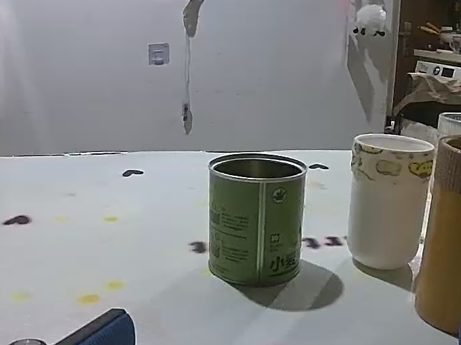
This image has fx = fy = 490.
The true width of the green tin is 0.07 m.
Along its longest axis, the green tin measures 0.10 m.
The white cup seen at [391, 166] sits 0.35 m from the camera.
